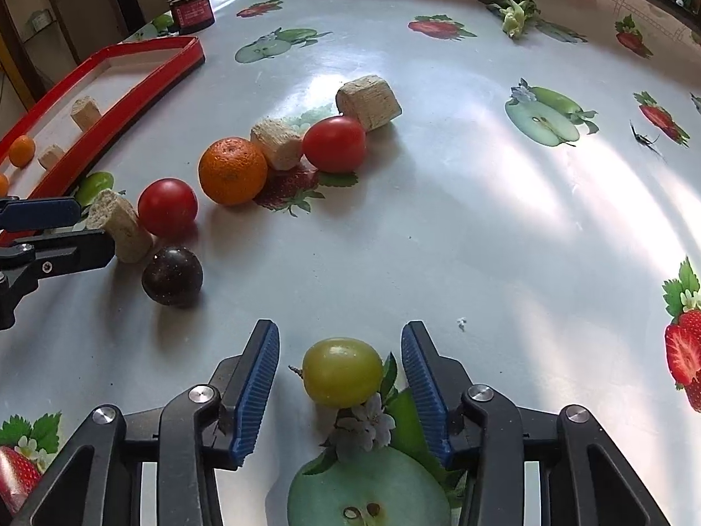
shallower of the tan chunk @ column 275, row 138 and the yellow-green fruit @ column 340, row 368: yellow-green fruit
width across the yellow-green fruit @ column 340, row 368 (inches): 1.1
